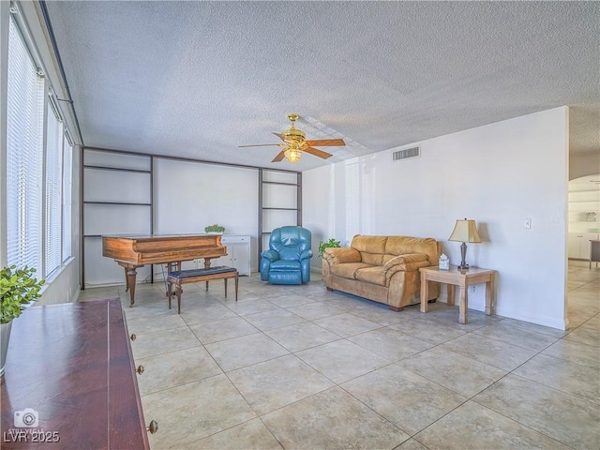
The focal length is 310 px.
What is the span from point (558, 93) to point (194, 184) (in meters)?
5.87

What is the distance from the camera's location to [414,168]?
505cm

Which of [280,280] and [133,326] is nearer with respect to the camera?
[133,326]

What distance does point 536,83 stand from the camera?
9.38ft

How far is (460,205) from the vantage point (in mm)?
4438

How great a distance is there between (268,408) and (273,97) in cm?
277

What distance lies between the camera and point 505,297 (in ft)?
12.9

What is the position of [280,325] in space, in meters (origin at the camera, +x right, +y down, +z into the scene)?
(-0.22, 1.16, 3.52)

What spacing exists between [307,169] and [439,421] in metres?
6.21

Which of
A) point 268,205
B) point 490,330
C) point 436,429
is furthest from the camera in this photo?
point 268,205

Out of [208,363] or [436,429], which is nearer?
[436,429]

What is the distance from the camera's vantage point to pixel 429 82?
113 inches

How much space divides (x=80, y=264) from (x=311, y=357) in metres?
4.60

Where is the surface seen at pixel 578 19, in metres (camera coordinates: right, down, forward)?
(1.80, -1.32, 1.97)

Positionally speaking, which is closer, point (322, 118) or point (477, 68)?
point (477, 68)

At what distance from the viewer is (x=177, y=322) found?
3.61m

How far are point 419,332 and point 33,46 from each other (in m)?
4.07

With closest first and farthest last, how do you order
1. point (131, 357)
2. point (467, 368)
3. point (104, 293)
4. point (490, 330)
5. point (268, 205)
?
point (131, 357) < point (467, 368) < point (490, 330) < point (104, 293) < point (268, 205)

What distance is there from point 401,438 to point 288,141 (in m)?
3.00

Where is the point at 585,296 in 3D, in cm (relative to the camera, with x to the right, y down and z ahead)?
(454, 114, 488)

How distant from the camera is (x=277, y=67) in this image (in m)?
2.59

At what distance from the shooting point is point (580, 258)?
8797 mm

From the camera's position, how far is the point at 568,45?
2.25m
